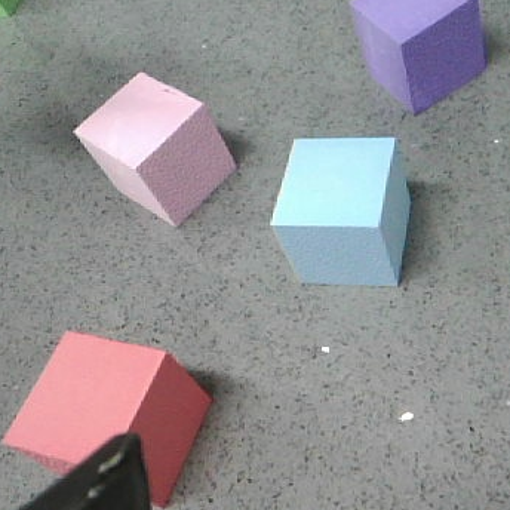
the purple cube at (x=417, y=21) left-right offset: right 2.8 centimetres
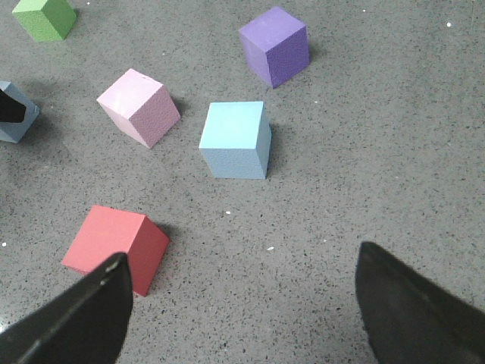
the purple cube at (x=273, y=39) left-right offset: right 3.4 centimetres
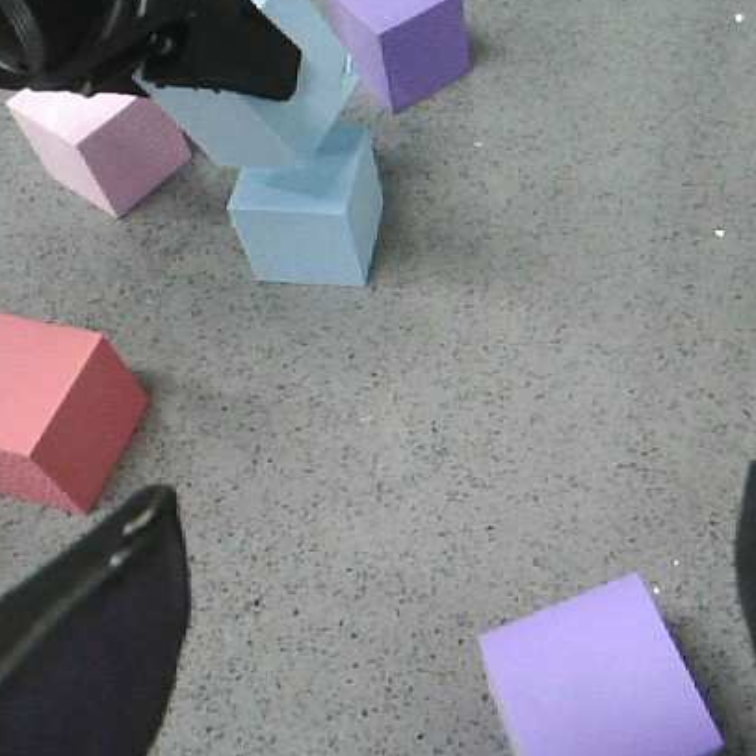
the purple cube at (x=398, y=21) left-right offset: left 3.8 centimetres
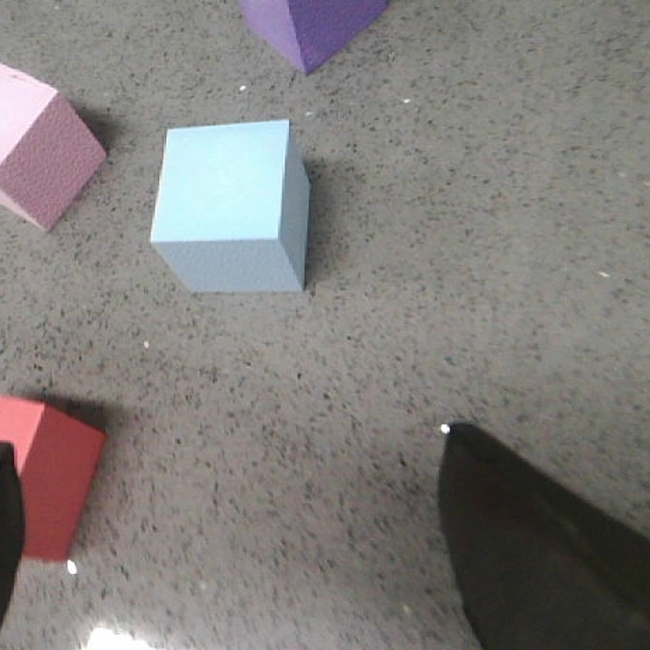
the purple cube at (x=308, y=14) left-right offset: right 3.8 centimetres
